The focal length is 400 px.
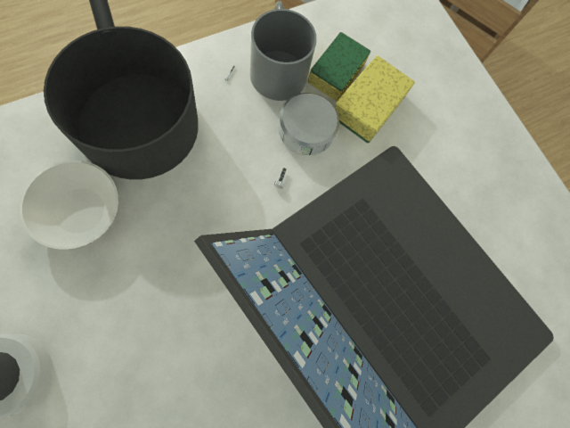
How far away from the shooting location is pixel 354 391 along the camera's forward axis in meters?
0.39

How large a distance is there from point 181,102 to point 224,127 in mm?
72

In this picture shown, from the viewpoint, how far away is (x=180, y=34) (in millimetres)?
1457

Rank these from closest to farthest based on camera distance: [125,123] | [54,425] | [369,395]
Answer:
1. [369,395]
2. [54,425]
3. [125,123]

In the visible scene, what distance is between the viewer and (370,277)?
53.1 centimetres

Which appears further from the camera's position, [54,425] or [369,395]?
[54,425]

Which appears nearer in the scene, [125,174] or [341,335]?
[341,335]

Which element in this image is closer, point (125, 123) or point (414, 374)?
point (414, 374)

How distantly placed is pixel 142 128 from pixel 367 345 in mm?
419

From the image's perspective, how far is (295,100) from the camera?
56.7cm

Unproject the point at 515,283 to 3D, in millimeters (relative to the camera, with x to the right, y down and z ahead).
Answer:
(321, 97, 563)

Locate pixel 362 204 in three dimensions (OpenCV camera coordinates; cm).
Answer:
(10.8, -1.3, 55.8)

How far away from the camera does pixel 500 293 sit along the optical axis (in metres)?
0.55

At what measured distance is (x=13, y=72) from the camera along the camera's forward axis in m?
1.35

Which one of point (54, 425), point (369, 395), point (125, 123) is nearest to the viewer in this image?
point (369, 395)

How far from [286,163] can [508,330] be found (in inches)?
14.65

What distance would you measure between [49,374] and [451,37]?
0.75m

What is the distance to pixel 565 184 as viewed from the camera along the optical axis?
4.768 feet

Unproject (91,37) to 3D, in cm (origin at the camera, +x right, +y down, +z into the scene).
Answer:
(-24.0, -21.8, 50.0)

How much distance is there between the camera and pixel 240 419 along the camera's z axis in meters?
0.48

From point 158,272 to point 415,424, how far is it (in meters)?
0.37

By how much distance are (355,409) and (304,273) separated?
0.19m

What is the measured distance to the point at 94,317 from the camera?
19.47 inches
